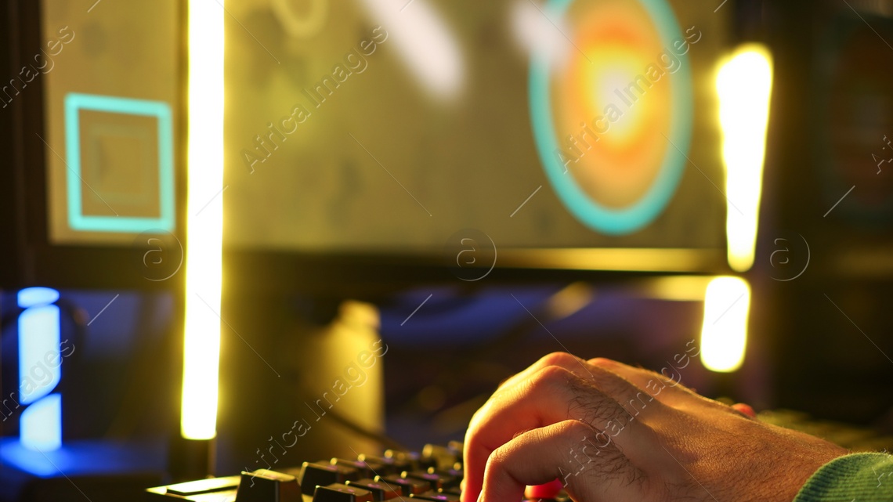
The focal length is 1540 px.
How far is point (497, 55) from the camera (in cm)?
95.5
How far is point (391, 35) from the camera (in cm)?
88.9
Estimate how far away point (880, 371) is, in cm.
149.8
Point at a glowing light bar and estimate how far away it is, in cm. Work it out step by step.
Position in the image: (745, 144)
Endpoints: (737, 365), (750, 44)
Size in pixels = sqrt((750 - 737)**2 + (365 - 44)**2) = 321 px
Physical size ~ 22.8 cm
Distance = focal length * physical size / size in pixels = 1540 * 22.8 / 321 = 109.4 cm
